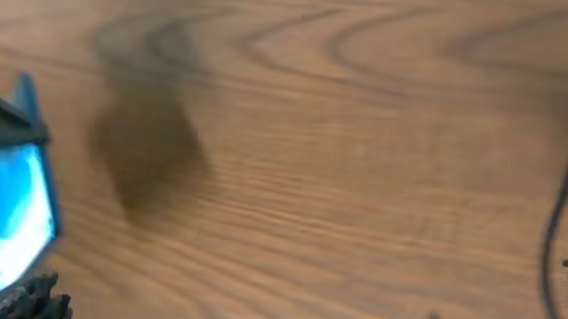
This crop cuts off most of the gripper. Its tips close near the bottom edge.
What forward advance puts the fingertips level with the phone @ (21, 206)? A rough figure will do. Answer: 0.22 metres
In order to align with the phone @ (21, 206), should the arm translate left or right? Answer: left
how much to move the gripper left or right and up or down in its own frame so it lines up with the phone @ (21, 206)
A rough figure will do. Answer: left 0.19 metres; down 0.13 metres
